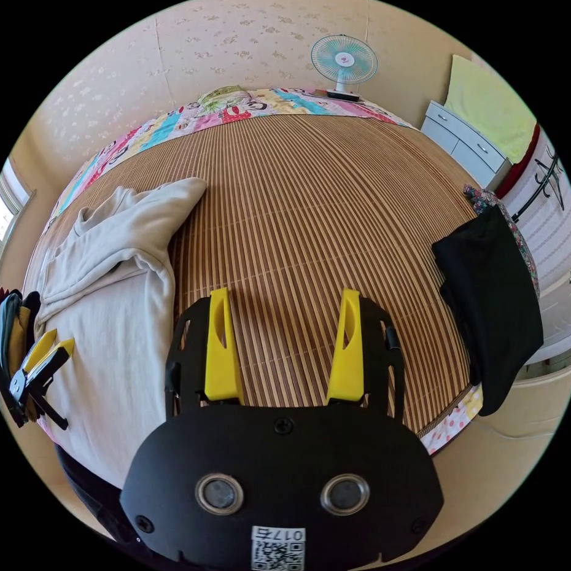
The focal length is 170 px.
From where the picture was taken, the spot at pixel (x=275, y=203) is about 23.7 cm away.
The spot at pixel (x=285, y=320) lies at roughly 16.8 cm from the camera.
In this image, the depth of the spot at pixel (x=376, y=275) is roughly 19.0 cm.
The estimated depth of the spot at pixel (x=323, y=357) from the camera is 15.4 cm.
